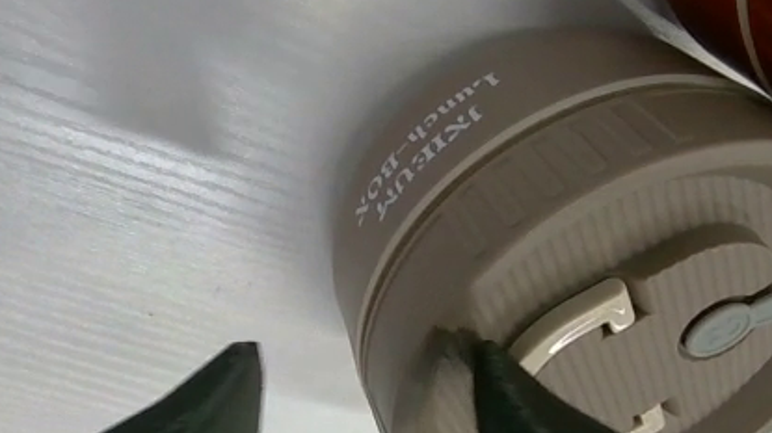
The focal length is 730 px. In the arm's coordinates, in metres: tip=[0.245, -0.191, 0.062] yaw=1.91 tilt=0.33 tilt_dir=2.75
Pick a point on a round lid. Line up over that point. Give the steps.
Round lid: at (585, 201)
Spot straight below the gripper: (350, 323)
Gap right in the picture ~ 0.039 m
Gap up in the picture ~ 0.036 m
Picture right, in the arm's axes = (cos(yaw), sin(yaw)) = (cos(1.91), sin(1.91)) = (-0.333, 0.943)
Picture up, in the arm's axes = (-sin(yaw), cos(yaw)) = (-0.943, -0.333)
Move = gap right * picture right + gap up * picture up = 0.039 * (-0.333, 0.943) + 0.036 * (-0.943, -0.333) = (-0.047, 0.025) m
Goal = tip + move = (0.245, -0.191) + (-0.047, 0.025) = (0.198, -0.166) m
Distance to move = sqrt((-0.047)**2 + 0.025**2) = 0.053 m
Lined up before the move (within 0.02 m)? 0.053 >= 0.02, so no
